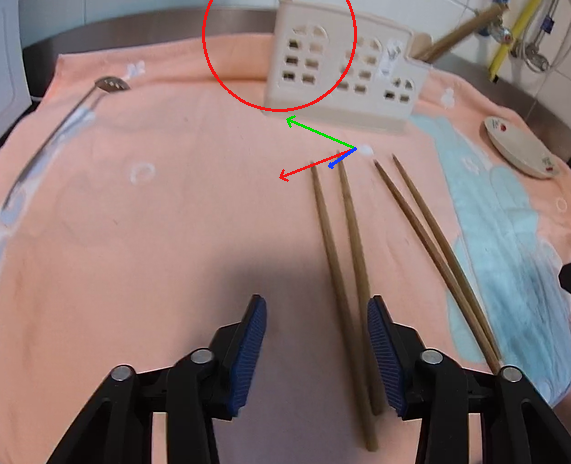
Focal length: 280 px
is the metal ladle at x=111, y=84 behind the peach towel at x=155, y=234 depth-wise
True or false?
True

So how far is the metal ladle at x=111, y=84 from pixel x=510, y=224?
The segment joining the metal ladle at x=111, y=84 and pixel x=510, y=224 has a length of 54.3 cm.

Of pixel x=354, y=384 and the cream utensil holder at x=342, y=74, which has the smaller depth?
In this photo, of pixel x=354, y=384 and the cream utensil holder at x=342, y=74, the one closer to the camera is pixel x=354, y=384.

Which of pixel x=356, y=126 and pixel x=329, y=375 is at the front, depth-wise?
Depth-wise, of pixel x=356, y=126 and pixel x=329, y=375, the nearer is pixel x=329, y=375.

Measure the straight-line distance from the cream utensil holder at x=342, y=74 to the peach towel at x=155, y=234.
Going straight from the cream utensil holder at x=342, y=74 to the peach towel at x=155, y=234 covers 24.8 cm.

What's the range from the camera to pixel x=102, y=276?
Pixel x=102, y=276 appears at a camera distance of 16.1 cm.

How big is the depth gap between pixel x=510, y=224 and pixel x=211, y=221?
The depth gap between pixel x=211, y=221 and the farther pixel x=510, y=224 is 5.1 cm.

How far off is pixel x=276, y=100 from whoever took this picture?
The depth of pixel x=276, y=100 is 30.3 cm.

